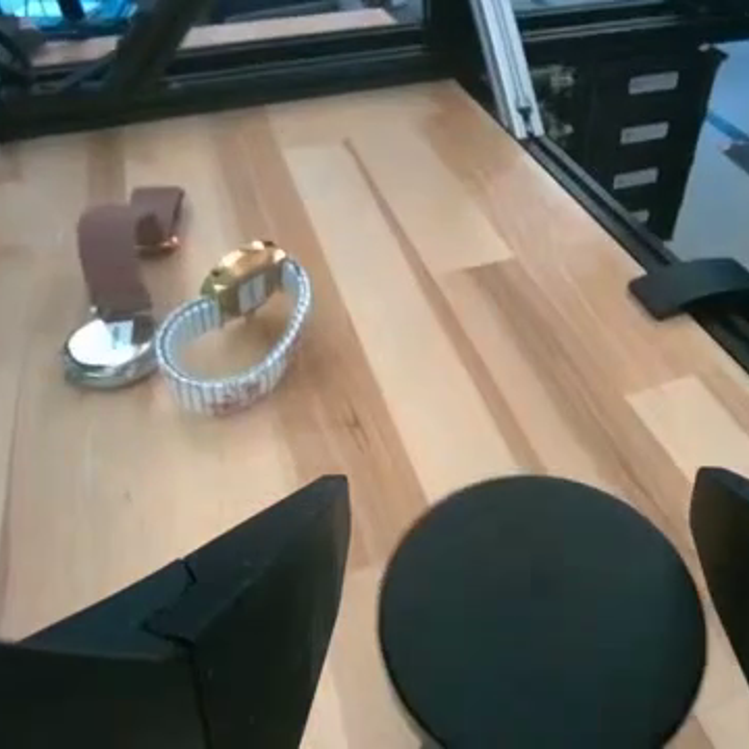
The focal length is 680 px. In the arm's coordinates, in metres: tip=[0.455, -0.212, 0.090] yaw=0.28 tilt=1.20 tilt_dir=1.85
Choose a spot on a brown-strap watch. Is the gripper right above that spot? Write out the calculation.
Brown-strap watch: pixel (121, 313)
Going straight down, the gripper lands at: (510, 739)
Offset right in the image ~ -0.153 m
Offset up in the image ~ 0.158 m
Image right, in the arm's axes = (cos(yaw), sin(yaw)) = (cos(0.28), sin(0.28)) = (0.961, 0.276)
Image up, in the arm's axes = (-sin(yaw), cos(yaw)) = (-0.276, 0.961)
Move = offset right * image right + offset up * image up = -0.153 * (0.961, 0.276) + 0.158 * (-0.276, 0.961) = (-0.191, 0.110) m
Target = tip + move = (0.455, -0.212) + (-0.191, 0.110) = (0.264, -0.102) m
Distance to move = sqrt((-0.191)**2 + 0.110**2) = 0.220 m
Lined up (within 0.02 m)? 0.220 >= 0.02, so no
